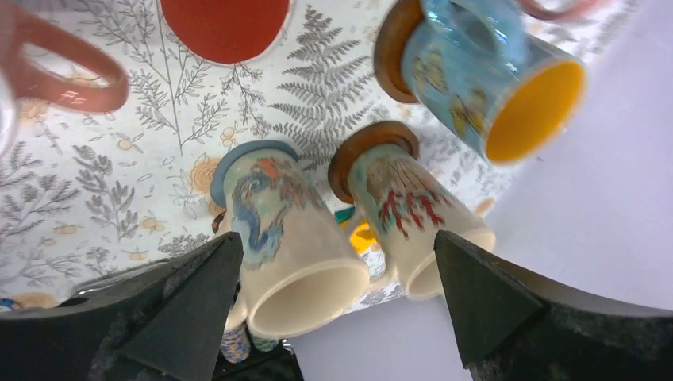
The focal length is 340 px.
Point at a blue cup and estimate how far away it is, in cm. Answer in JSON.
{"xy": [492, 79], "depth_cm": 21.5}
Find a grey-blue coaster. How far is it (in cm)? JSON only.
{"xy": [225, 163], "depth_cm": 30.7}
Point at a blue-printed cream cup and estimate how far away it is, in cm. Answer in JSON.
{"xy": [286, 239], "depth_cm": 23.3}
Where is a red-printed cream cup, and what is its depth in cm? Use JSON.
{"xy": [405, 215], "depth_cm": 29.8}
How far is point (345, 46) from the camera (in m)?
0.278
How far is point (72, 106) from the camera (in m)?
0.226
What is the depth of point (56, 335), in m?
0.053
